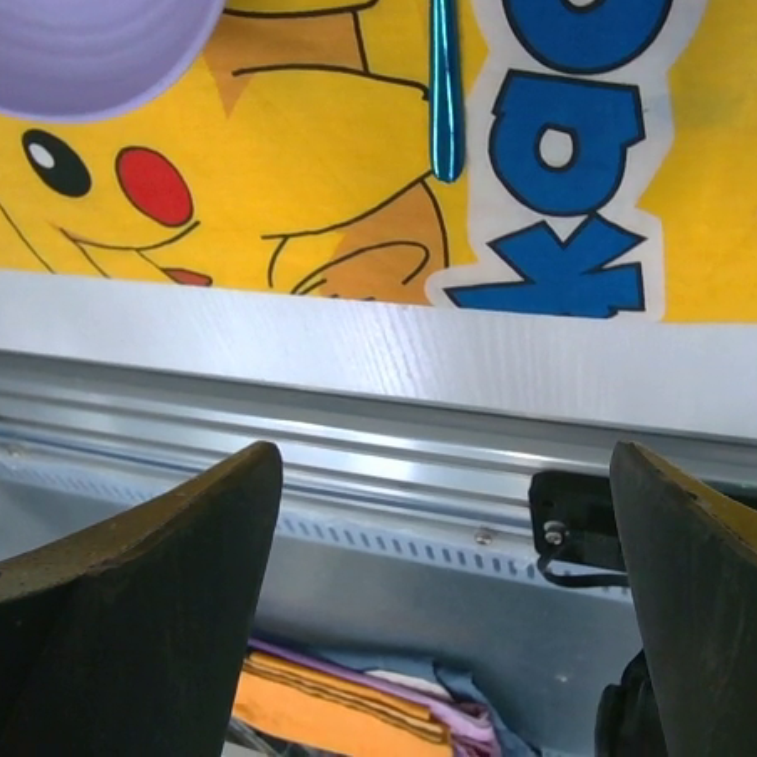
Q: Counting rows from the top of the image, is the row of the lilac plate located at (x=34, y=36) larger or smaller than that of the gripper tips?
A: The row number is smaller for the lilac plate located at (x=34, y=36).
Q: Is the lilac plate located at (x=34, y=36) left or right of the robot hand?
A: Easy: left.
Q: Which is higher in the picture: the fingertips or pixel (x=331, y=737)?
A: In the picture, the fingertips appear higher than pixel (x=331, y=737).
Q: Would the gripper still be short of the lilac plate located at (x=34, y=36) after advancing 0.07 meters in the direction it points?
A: yep
